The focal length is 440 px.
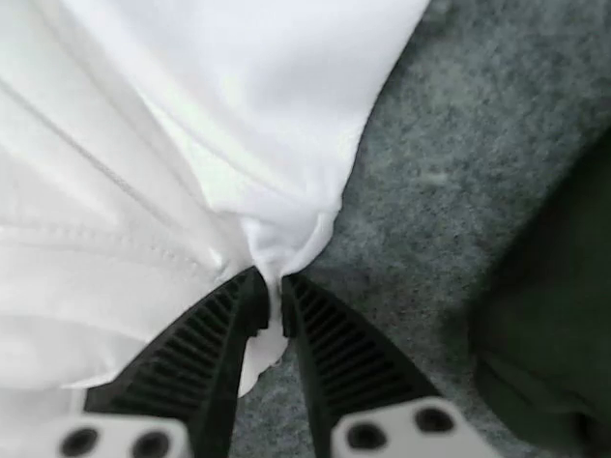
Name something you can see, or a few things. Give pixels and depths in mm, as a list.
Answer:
- dark green shirt (548, 314): 92 mm
- white shirt (189, 123): 102 mm

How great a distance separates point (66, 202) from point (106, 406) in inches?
2.17

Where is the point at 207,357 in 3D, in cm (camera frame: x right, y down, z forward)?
(-2.0, 2.7, 9.2)

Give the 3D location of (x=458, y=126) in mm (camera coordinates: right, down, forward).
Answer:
(36, -24, 104)

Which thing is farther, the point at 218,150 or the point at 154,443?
the point at 218,150

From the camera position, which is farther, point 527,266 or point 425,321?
point 425,321

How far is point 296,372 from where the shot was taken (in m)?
0.134

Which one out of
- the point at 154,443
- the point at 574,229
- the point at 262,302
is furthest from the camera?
the point at 262,302

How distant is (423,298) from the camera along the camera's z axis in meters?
0.124

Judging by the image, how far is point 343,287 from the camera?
12.2 cm

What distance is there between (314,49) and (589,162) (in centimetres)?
6.8

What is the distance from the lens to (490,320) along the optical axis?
0.097 m

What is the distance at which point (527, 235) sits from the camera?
109 millimetres

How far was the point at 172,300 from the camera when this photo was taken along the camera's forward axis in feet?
0.406

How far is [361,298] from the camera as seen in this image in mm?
124

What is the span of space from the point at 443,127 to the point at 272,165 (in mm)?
42

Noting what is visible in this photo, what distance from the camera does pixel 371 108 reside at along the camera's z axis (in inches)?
3.97
